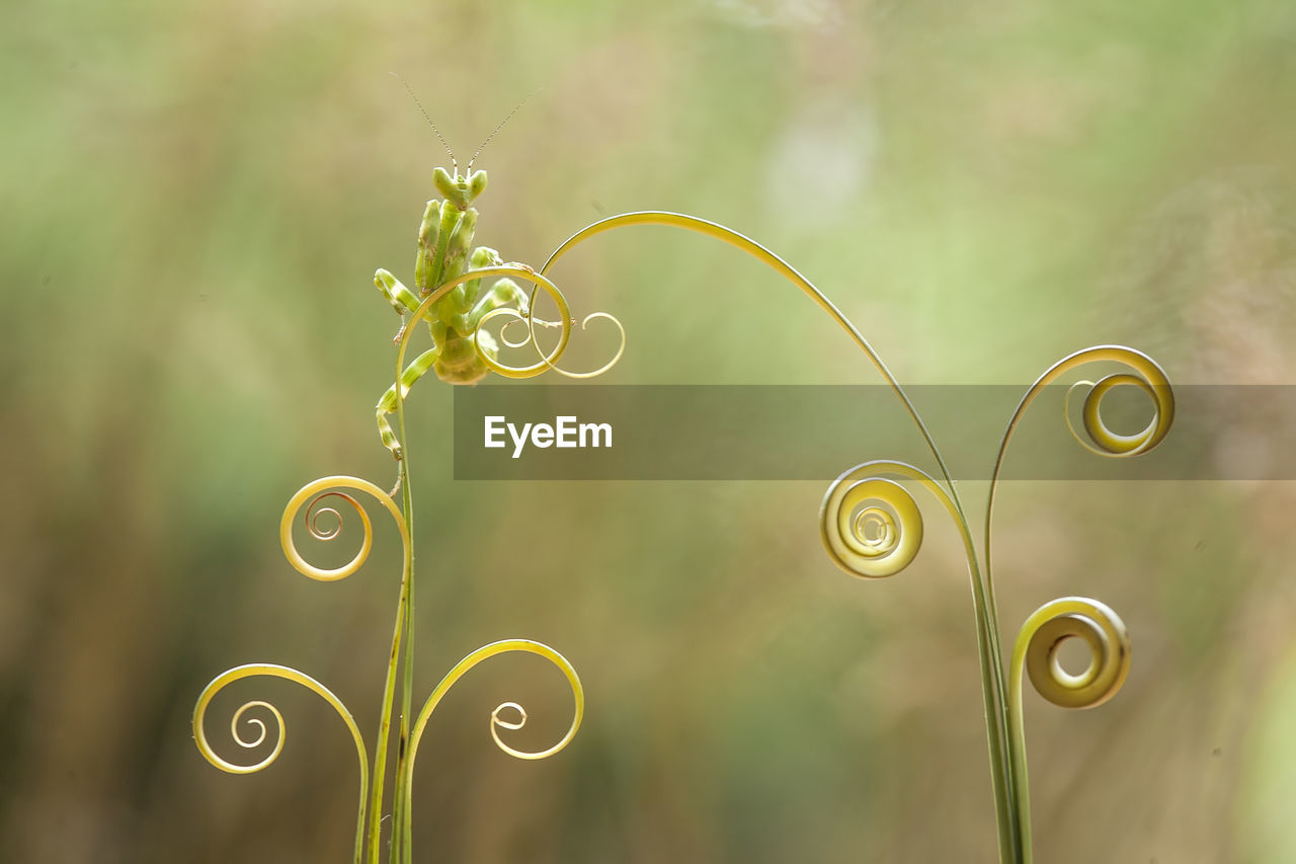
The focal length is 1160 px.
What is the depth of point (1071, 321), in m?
0.19
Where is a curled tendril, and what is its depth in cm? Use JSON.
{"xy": [1060, 680], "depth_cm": 11.1}
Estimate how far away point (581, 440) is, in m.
0.20
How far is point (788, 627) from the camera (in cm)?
19.4
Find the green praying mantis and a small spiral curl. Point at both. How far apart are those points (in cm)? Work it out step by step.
Green praying mantis: at (459, 300), depth ≈ 13.5 cm
Small spiral curl: at (260, 723), depth ≈ 12.4 cm
Gap in the image plane ≈ 5.0 cm
Depth gap = 13.5 - 12.4 = 1.1 cm
Total distance = √(gap in the image plane² + depth gap²) = √(5.0² + 1.1²) = 5.1 cm
